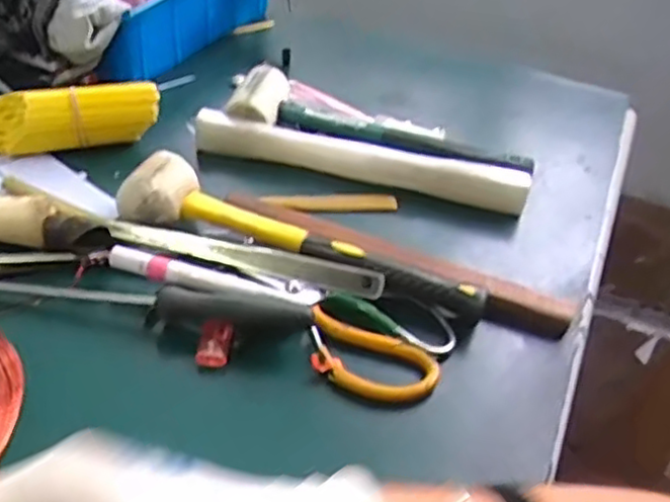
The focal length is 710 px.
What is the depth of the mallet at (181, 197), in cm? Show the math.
Edges: (120, 187), (488, 294)
Real span ≈ 28.6 cm
Span in the image = √((488 − 120)² + (294 − 187)²) = 383 px
Distance from the camera = focal length × real span ÷ span in the image = 710 × 28.6 ÷ 383 = 53.0 cm
